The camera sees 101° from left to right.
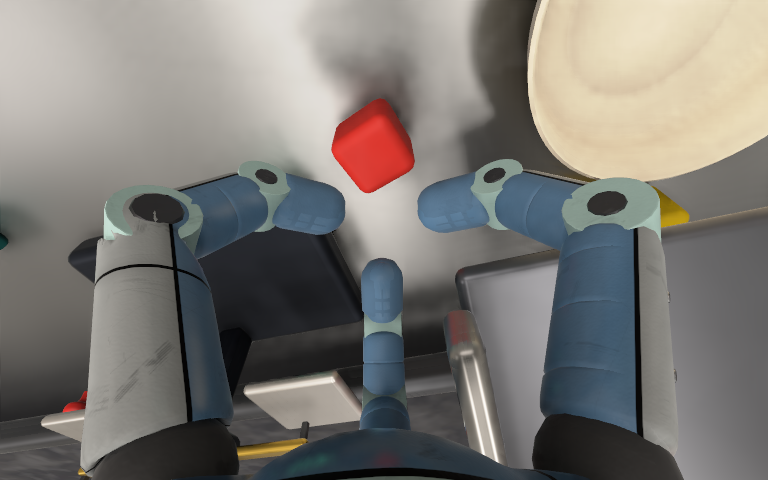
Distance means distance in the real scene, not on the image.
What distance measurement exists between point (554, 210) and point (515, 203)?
1.2 cm

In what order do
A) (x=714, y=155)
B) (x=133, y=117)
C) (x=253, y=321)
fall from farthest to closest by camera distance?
(x=253, y=321) → (x=133, y=117) → (x=714, y=155)

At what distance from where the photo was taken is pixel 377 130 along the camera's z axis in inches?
6.02

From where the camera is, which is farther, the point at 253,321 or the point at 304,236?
the point at 253,321

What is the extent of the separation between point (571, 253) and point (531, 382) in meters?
0.094

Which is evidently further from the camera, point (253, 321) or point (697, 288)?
point (253, 321)

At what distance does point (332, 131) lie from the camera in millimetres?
188

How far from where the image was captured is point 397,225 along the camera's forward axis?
0.234 metres

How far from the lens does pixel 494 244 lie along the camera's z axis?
24.7 centimetres

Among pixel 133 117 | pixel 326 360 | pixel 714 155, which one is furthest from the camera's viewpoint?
pixel 326 360

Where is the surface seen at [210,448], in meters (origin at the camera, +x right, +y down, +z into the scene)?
(-0.025, 0.030, 0.047)

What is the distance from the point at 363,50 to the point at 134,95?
0.127m

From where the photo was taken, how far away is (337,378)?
186 millimetres

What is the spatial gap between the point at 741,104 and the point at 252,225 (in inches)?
8.92

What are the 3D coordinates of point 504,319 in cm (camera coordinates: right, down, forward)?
(4.9, 3.2, 12.9)

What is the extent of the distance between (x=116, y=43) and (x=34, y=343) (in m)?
0.343

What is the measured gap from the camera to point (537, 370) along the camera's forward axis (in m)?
0.136

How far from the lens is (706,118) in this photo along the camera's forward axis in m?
0.162

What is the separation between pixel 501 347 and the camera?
5.26 inches

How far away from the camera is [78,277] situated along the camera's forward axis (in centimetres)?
26.4

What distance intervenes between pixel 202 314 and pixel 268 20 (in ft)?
0.500

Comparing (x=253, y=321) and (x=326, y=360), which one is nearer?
(x=253, y=321)

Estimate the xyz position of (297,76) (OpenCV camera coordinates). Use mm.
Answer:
(-46, -86, 169)
